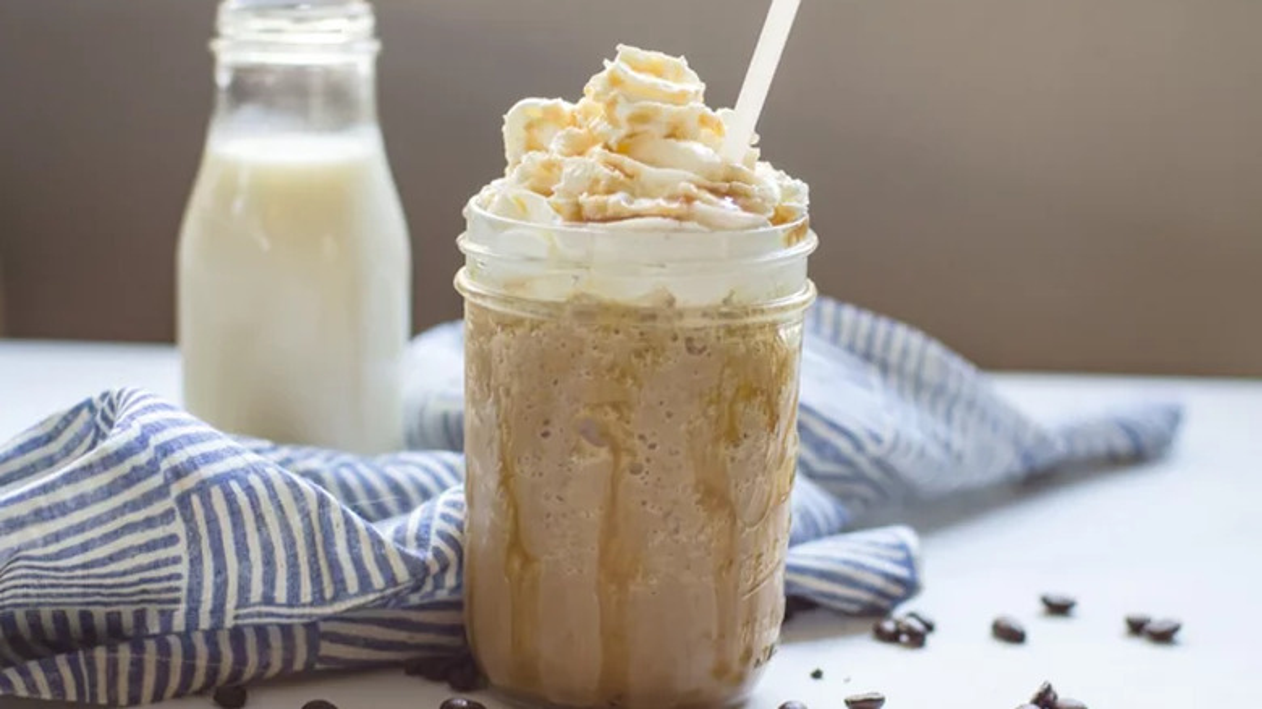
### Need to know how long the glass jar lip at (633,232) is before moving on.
I'd guess 7.9 centimetres.

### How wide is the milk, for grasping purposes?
About 6.6 centimetres, judging by the image.

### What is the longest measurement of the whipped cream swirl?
It comes to about 7.0 centimetres.

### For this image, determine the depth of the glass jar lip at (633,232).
The glass jar lip at (633,232) sits about 59.3 centimetres away.

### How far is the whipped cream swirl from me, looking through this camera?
Roughly 60.9 centimetres from the viewpoint.

